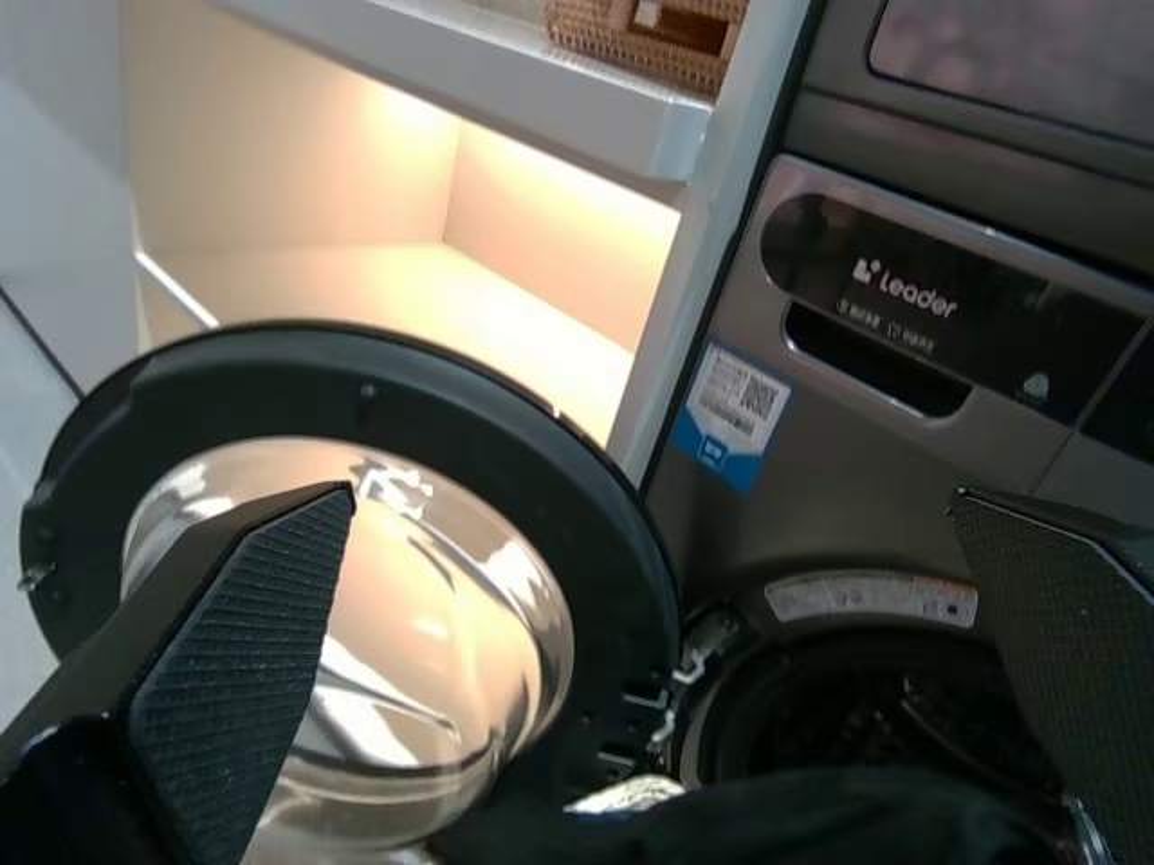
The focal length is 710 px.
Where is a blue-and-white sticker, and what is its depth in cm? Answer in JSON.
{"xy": [731, 413], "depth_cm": 42.2}
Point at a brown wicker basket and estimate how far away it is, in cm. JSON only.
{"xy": [678, 44], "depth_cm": 52.9}
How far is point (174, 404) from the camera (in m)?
0.38
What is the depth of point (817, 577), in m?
0.42
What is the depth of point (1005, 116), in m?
0.30
